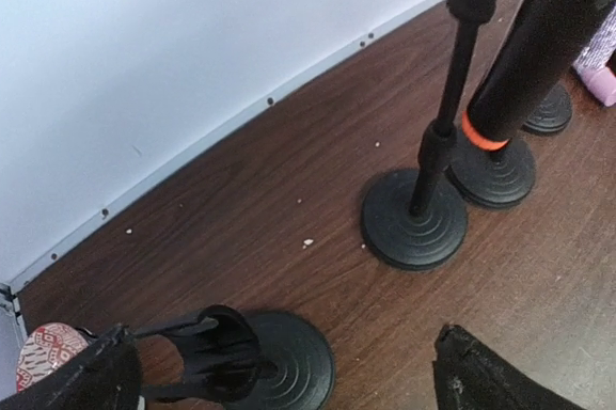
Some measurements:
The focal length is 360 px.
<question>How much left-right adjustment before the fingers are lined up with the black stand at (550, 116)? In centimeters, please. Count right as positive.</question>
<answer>+32.6</answer>
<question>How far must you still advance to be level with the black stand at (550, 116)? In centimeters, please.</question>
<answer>29.3</answer>
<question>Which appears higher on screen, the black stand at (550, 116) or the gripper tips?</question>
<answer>the black stand at (550, 116)</answer>
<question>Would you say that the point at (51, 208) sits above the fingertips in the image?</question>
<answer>yes</answer>
